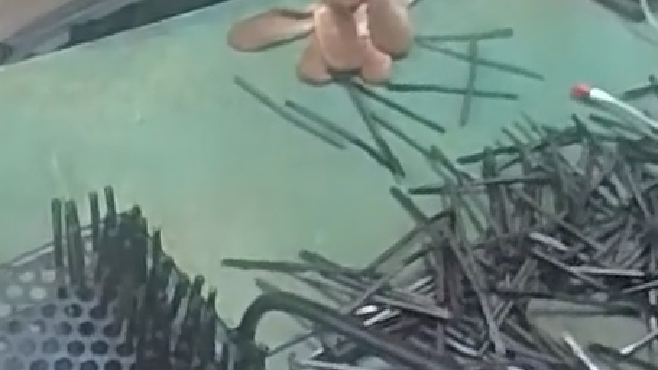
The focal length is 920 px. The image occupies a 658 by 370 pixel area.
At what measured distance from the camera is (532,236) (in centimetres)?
56.5

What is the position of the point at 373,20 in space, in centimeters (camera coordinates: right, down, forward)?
(3.4, -12.5, 70.4)

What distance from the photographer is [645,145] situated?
0.653 meters

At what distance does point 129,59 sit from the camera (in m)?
0.652

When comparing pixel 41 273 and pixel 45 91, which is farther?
pixel 45 91

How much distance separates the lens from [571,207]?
0.601 metres

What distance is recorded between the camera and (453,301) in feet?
1.738

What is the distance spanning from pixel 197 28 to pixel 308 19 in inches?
3.33

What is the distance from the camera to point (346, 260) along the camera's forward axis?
54.4 cm

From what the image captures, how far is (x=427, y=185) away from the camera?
0.605m

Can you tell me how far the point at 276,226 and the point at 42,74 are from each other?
21.1 cm

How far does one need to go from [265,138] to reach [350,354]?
17.8 centimetres

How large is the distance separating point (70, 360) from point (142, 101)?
27.4cm

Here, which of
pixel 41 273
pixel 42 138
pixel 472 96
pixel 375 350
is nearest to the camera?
pixel 41 273

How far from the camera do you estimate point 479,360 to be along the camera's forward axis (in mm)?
508

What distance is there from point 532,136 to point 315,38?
0.176 m

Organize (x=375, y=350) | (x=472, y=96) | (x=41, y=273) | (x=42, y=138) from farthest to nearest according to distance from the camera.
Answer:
(x=472, y=96) → (x=42, y=138) → (x=375, y=350) → (x=41, y=273)

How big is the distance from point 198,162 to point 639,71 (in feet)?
1.139

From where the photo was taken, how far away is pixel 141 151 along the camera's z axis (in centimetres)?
60.9

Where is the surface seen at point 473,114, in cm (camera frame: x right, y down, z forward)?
(10.1, -4.9, 65.3)

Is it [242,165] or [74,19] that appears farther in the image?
[74,19]

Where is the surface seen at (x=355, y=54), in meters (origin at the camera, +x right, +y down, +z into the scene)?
(0.019, -0.097, 0.681)

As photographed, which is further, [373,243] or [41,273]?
[373,243]
